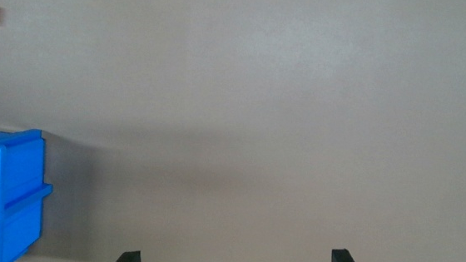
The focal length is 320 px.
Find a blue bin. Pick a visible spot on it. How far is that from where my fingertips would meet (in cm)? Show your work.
Where the fingertips would meet: at (237, 254), depth ≈ 16.4 cm
Blue bin: at (15, 203), depth ≈ 58.2 cm
Ahead = object depth - fingertip depth = 58.2 - 16.4 = 41.8 cm
Right of the fingertips ≈ -43.3 cm
Down from the fingertips ≈ 6.0 cm
Distance = √(ahead² + right² + down²) = √(41.8² + (-43.3)² + 6.0²) = 60.5 cm
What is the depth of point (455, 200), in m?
0.706
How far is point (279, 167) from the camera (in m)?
0.686
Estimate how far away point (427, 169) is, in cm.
69.2
